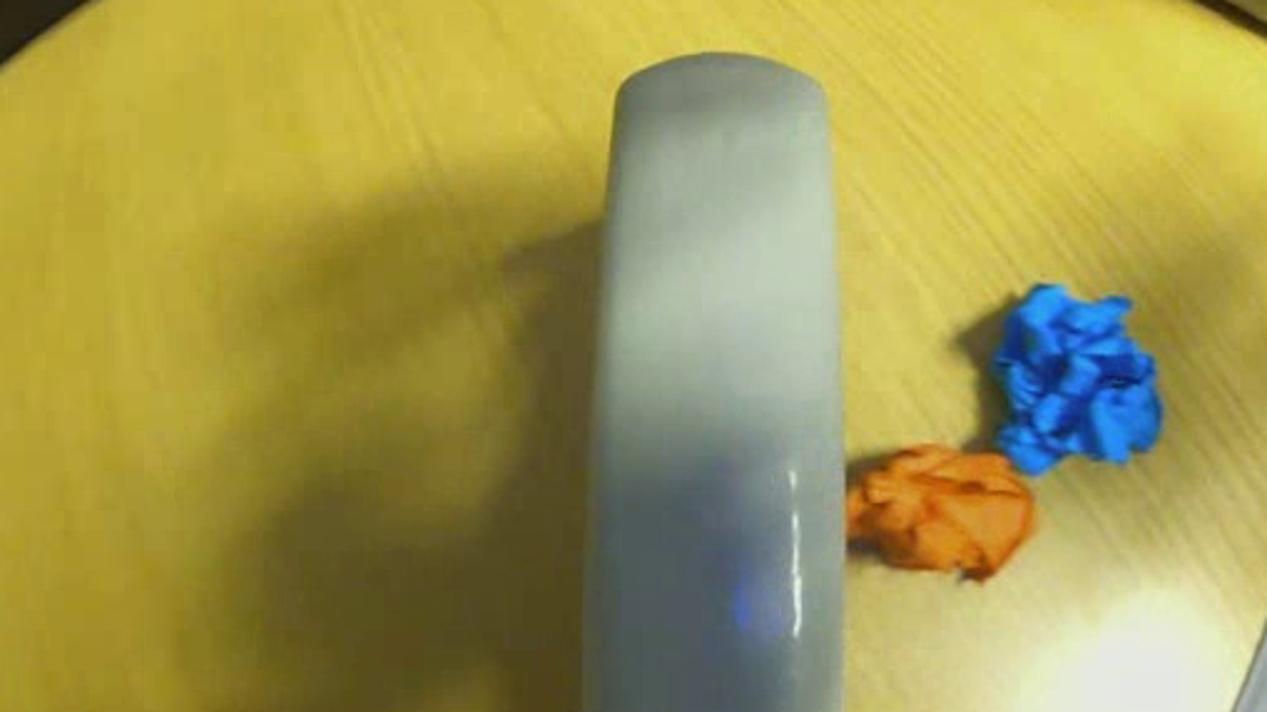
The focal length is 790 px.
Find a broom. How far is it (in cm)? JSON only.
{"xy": [715, 461], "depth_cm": 10.1}
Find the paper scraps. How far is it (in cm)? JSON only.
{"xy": [1014, 436], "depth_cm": 15.4}
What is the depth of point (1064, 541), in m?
0.153
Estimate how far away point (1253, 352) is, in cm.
15.7
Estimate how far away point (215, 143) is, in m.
0.186
